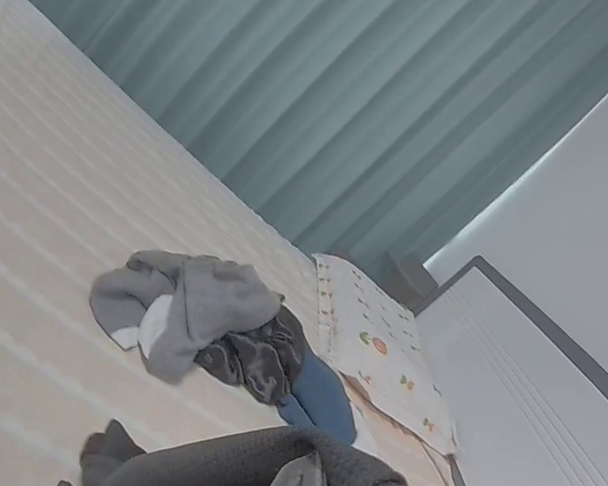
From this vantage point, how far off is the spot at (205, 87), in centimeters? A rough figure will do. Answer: About 155 centimeters
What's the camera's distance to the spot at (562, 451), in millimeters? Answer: About 707 millimeters
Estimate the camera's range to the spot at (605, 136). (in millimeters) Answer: About 1363 millimeters
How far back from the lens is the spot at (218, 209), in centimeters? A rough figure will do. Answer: About 112 centimeters
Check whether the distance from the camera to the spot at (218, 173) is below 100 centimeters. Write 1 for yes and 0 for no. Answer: 0
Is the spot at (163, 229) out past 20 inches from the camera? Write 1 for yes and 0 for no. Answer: 1
